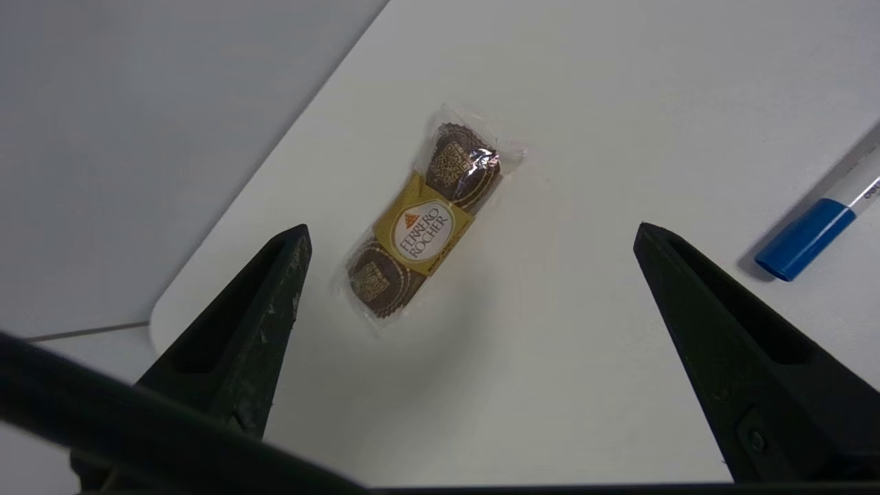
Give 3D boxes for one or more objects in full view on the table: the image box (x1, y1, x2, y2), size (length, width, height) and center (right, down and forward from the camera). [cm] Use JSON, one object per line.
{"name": "ferrero rocher chocolate pack", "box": [345, 109, 506, 320], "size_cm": [12.0, 4.4, 3.8], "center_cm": [-0.8, -1.0, 25.1]}

